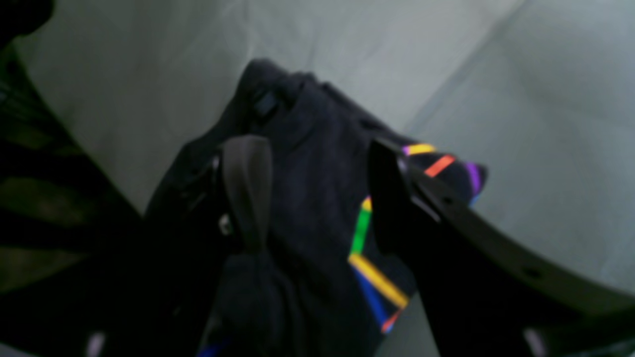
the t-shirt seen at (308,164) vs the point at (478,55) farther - The point at (478,55).
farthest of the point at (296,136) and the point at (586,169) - The point at (586,169).
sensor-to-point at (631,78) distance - 231 mm.
